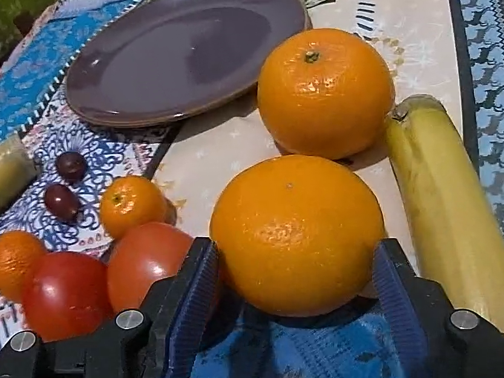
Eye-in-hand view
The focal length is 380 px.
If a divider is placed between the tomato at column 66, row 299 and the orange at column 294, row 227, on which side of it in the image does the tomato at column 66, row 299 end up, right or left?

Left

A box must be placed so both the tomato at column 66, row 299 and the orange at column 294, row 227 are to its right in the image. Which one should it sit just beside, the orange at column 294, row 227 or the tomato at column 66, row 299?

The tomato

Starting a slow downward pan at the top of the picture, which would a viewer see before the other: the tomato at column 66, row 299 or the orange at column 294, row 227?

The orange

